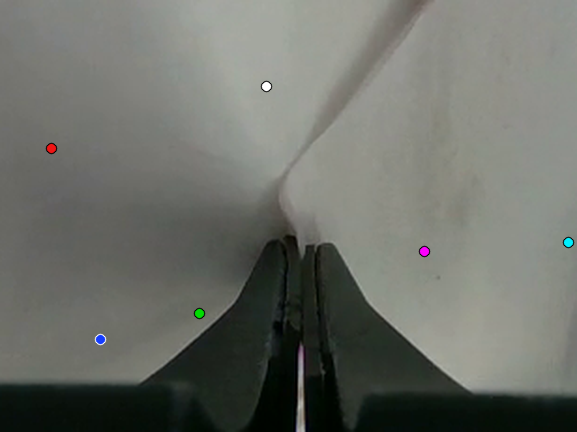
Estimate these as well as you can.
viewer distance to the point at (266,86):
13.9 cm
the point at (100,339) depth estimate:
14.6 cm
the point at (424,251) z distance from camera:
17.8 cm
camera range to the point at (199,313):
15.6 cm
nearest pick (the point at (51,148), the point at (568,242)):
the point at (51,148)
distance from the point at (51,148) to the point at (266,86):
4.1 cm
